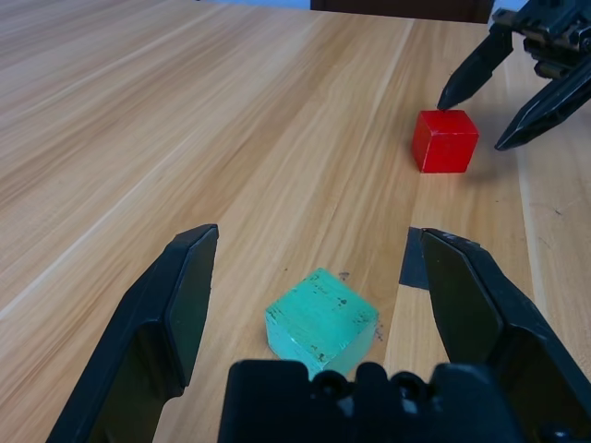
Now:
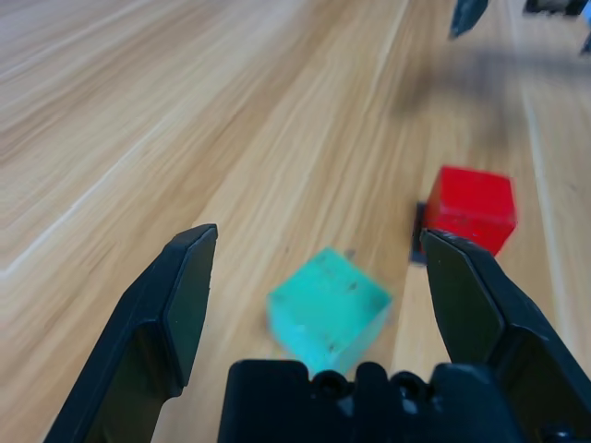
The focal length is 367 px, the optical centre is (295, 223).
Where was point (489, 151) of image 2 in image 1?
[478, 181]
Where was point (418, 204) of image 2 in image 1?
[409, 230]
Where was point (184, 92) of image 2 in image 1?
[195, 124]
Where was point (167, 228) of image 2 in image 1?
hidden
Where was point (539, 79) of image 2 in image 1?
hidden
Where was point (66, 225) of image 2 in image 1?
[84, 245]
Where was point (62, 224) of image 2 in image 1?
[81, 244]
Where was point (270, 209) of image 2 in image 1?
[272, 232]
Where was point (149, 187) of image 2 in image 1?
[161, 211]
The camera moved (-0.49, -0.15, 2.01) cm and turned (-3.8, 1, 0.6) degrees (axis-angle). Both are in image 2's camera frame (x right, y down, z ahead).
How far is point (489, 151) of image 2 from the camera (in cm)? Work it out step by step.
Same point in image 1: (478, 181)
Lens distortion: small
With the camera's turn undone = (478, 181) rotated by (3.8, -1, -0.6) degrees = (471, 155)
Disparity in x = 471 - 489 = -18 px
Pixels from centre = 471 - 295 = 176 px
Depth = (focal length × move right - pixels from centre × move ahead) / disparity = (367 × (-0.49) - 176 × 2.01) / (-18) = (-179.83 - 353.76) / (-18) = -533.59 / (-18) = 29.6 cm
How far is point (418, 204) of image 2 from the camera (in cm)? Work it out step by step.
Same point in image 1: (409, 230)
Lens distortion: small
With the camera's turn undone = (409, 230) rotated by (3.8, -1, -0.6) degrees = (402, 205)
Disparity in x = 402 - 418 = -16 px
Pixels from centre = 402 - 295 = 107 px
Depth = (focal length × move right - pixels from centre × move ahead) / disparity = (367 × (-0.49) - 107 × 2.01) / (-16) = (-179.83 - 215.07) / (-16) = -394.9 / (-16) = 24.7 cm
